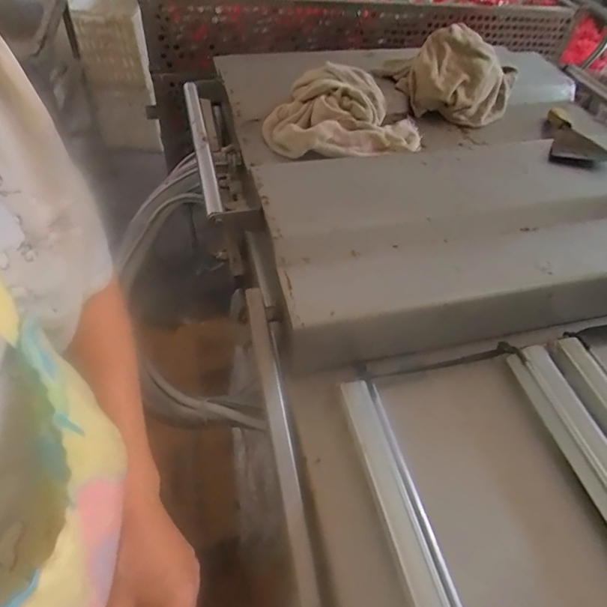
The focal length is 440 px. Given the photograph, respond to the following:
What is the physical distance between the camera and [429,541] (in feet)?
1.340

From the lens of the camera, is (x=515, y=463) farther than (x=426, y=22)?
No

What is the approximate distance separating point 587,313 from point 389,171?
0.334m

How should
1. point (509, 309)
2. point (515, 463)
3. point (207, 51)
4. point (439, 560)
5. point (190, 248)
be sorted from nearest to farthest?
point (439, 560) < point (515, 463) < point (509, 309) < point (207, 51) < point (190, 248)

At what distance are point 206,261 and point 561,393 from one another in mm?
1354

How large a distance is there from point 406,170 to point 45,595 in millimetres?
613

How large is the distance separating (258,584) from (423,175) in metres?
0.961

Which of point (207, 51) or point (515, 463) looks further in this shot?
point (207, 51)

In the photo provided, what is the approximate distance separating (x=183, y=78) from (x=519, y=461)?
3.475 ft

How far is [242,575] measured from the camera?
3.390ft

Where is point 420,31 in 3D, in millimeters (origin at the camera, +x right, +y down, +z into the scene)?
(306, -711, 1153)

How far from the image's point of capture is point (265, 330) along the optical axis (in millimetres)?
516

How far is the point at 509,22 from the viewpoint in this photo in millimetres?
1200

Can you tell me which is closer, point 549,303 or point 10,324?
point 10,324

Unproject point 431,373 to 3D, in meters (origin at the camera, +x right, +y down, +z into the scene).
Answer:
(0.159, 0.087, 0.549)

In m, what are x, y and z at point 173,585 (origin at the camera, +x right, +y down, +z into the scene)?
(-0.091, 0.198, 0.310)

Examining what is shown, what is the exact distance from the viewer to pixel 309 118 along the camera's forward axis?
69.9 cm

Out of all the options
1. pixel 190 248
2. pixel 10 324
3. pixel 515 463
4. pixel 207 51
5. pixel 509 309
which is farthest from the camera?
pixel 190 248

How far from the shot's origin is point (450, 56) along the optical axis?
2.590ft

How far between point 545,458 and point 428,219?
0.303m

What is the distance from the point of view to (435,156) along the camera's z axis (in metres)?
0.648

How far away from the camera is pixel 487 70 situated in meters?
0.791

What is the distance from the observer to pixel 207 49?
103.6cm
